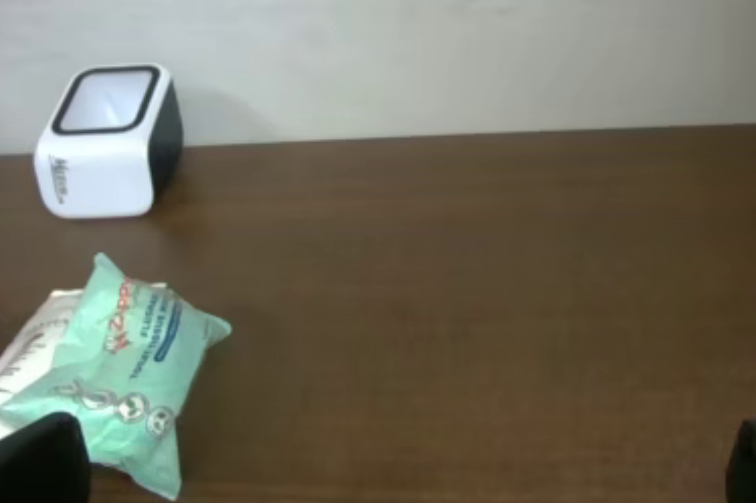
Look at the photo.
Operator: Measure how far the green packet is from the gripper's fingertips.
A: 18.4 cm
B: 25.8 cm
C: 36.1 cm
D: 13.1 cm
Robot: B
